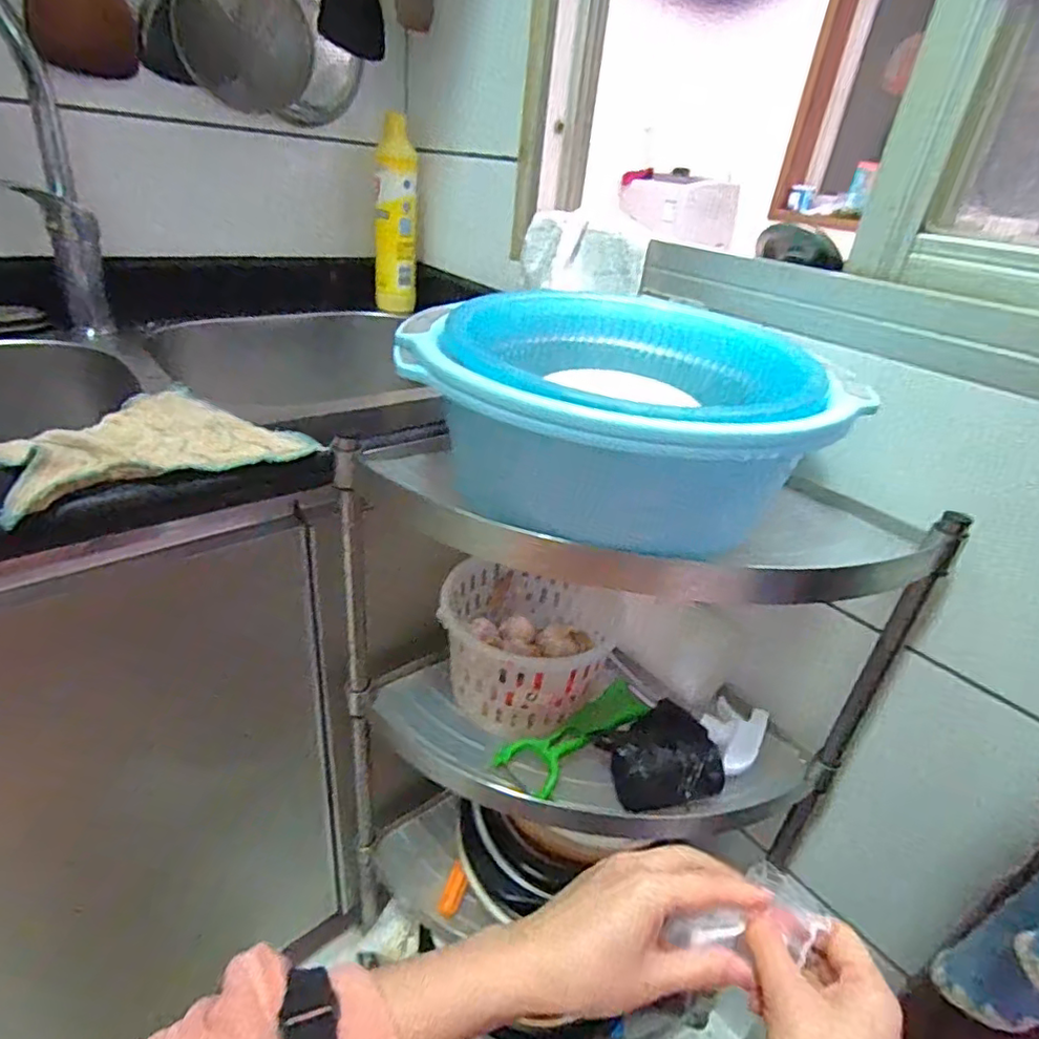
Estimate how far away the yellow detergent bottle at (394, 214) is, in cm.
84.8
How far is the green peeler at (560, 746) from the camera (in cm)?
58.2
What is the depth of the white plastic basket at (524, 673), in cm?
61.6
